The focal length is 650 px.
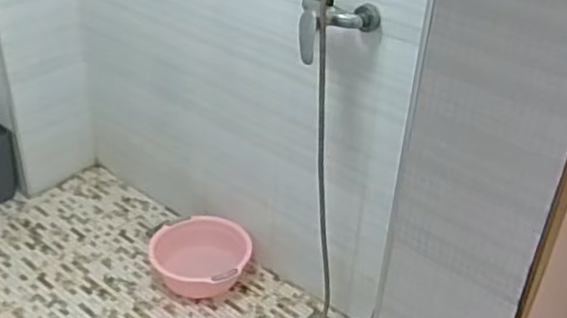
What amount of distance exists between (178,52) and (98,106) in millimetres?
441

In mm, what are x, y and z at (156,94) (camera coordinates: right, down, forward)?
(-413, -210, 2132)

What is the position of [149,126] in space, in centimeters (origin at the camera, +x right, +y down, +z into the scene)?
(-45.0, -10.8, 220.7)

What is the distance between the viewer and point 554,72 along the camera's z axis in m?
0.61

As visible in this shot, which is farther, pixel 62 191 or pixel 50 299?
pixel 62 191

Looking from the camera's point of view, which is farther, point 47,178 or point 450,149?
point 47,178

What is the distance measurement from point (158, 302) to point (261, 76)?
2.319ft

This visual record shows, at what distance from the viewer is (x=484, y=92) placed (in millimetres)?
674

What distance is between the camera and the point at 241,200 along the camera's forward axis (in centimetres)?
204.8

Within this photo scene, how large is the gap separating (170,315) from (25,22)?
96.6 centimetres

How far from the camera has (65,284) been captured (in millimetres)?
1897

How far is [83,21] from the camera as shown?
2.10 metres

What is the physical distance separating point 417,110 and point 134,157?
1.70 metres

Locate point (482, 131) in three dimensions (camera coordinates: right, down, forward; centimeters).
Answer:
(21.6, -3.0, 69.2)

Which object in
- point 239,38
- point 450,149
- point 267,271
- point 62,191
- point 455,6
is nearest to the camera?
point 455,6

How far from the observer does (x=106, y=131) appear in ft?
7.58

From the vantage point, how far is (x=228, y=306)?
1.86 metres

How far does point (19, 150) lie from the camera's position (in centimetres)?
213.6

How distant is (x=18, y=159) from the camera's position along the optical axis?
2147 millimetres

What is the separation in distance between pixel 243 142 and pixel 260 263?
386 mm

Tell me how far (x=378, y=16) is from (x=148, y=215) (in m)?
1.14

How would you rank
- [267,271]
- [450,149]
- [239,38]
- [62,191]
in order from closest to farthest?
1. [450,149]
2. [239,38]
3. [267,271]
4. [62,191]

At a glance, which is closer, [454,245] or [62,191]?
[454,245]
